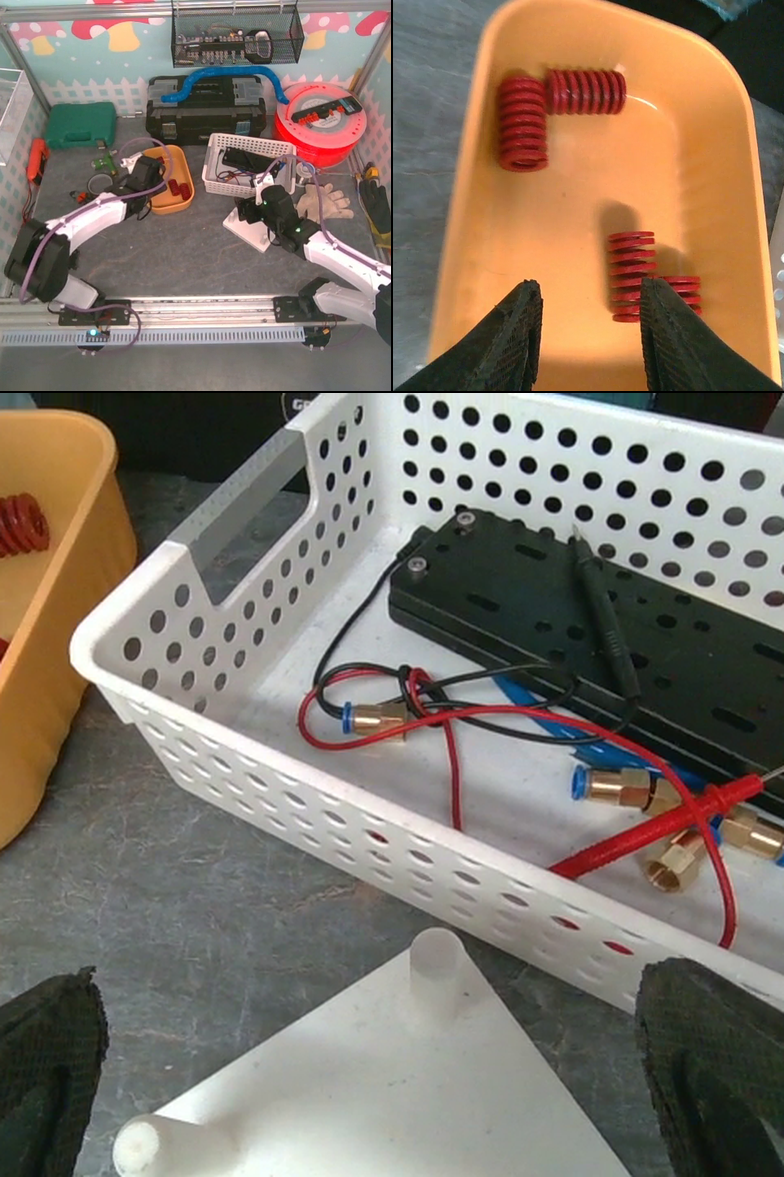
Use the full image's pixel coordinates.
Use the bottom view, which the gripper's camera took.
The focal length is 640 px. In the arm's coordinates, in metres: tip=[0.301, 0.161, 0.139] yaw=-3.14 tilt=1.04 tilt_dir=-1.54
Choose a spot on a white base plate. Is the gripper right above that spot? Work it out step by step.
White base plate: at (482, 1118)
Going straight down, the gripper lands at: (374, 1095)
Offset right in the image: about 0.031 m
Offset up in the image: about -0.006 m
Image right, in the arm's axes = (cos(yaw), sin(yaw)) = (cos(-3.14), sin(-3.14)) = (-1.000, -0.002)
Image up, in the arm's axes = (-sin(yaw), cos(yaw)) = (0.002, -1.000)
Move = offset right * image right + offset up * image up = 0.031 * (-1.000, -0.002) + (-0.006) * (0.002, -1.000) = (-0.031, 0.006) m
Target = tip + move = (0.301, 0.161) + (-0.031, 0.006) = (0.270, 0.167) m
Distance to move = sqrt((-0.031)^2 + 0.006^2) = 0.032 m
Lined up (within 0.02 m)? 0.032 >= 0.02, so no
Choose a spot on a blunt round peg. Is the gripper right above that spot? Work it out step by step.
Blunt round peg: at (435, 964)
Going straight down, the gripper lands at: (374, 1095)
Offset right in the image: about 0.016 m
Offset up in the image: about 0.023 m
Image right, in the arm's axes = (cos(yaw), sin(yaw)) = (cos(-3.14), sin(-3.14)) = (-1.000, -0.002)
Image up, in the arm's axes = (-sin(yaw), cos(yaw)) = (0.002, -1.000)
Move = offset right * image right + offset up * image up = 0.016 * (-1.000, -0.002) + 0.023 * (0.002, -1.000) = (-0.016, -0.023) m
Target = tip + move = (0.301, 0.161) + (-0.016, -0.023) = (0.285, 0.138) m
Distance to move = sqrt((-0.016)^2 + (-0.023)^2) = 0.028 m
Lined up (within 0.02 m)? 0.028 >= 0.02, so no
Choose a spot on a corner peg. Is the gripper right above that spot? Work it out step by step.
Corner peg: at (139, 1143)
Going straight down, the gripper lands at: (374, 1095)
Offset right in the image: about -0.050 m
Offset up in the image: about -0.017 m
Image right, in the arm's axes = (cos(yaw), sin(yaw)) = (cos(-3.14), sin(-3.14)) = (-1.000, -0.002)
Image up, in the arm's axes = (-sin(yaw), cos(yaw)) = (0.002, -1.000)
Move = offset right * image right + offset up * image up = -0.050 * (-1.000, -0.002) + (-0.017) * (0.002, -1.000) = (0.050, 0.017) m
Target = tip + move = (0.301, 0.161) + (0.050, 0.017) = (0.351, 0.178) m
Distance to move = sqrt(0.050^2 + 0.017^2) = 0.053 m
Lined up (within 0.02 m)? 0.053 >= 0.02, so no
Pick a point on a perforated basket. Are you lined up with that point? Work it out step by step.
Perforated basket: at (235, 744)
Going straight down, the gripper lands at: (374, 1095)
Offset right in the image: about -0.037 m
Offset up in the image: about 0.082 m
Image right, in the arm's axes = (cos(yaw), sin(yaw)) = (cos(-3.14), sin(-3.14)) = (-1.000, -0.002)
Image up, in the arm's axes = (-sin(yaw), cos(yaw)) = (0.002, -1.000)
Move = offset right * image right + offset up * image up = -0.037 * (-1.000, -0.002) + 0.082 * (0.002, -1.000) = (0.037, -0.082) m
Target = tip + move = (0.301, 0.161) + (0.037, -0.082) = (0.338, 0.079) m
Distance to move = sqrt(0.037^2 + (-0.082)^2) = 0.090 m
Lined up (within 0.02 m)? 0.090 >= 0.02, so no
